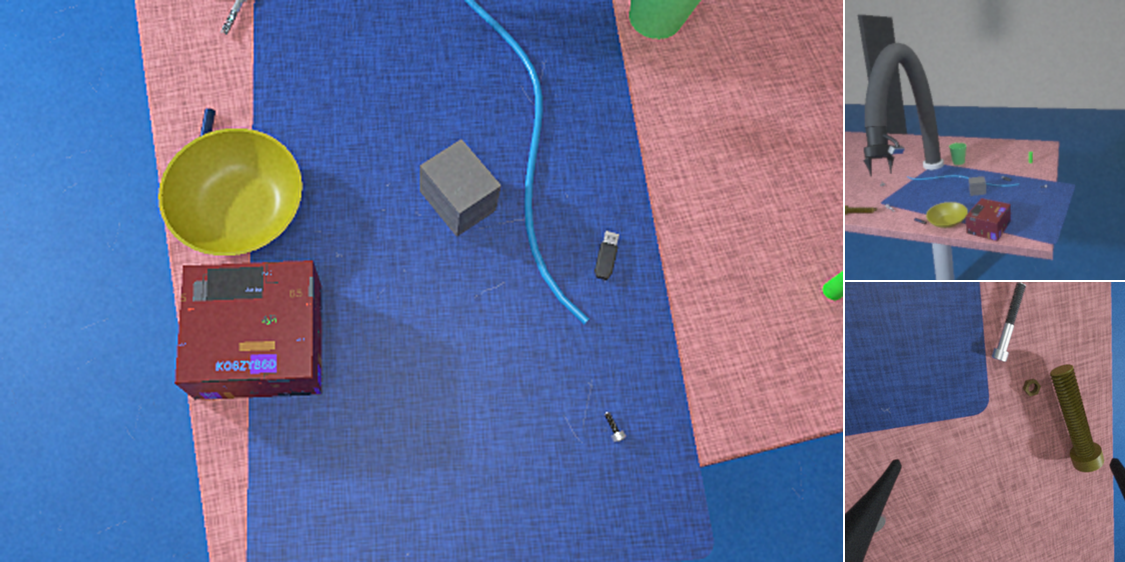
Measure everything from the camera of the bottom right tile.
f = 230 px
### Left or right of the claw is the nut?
right

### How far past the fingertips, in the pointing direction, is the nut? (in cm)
10.9 centimeters

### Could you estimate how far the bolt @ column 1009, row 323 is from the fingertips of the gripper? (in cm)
11.3 centimeters

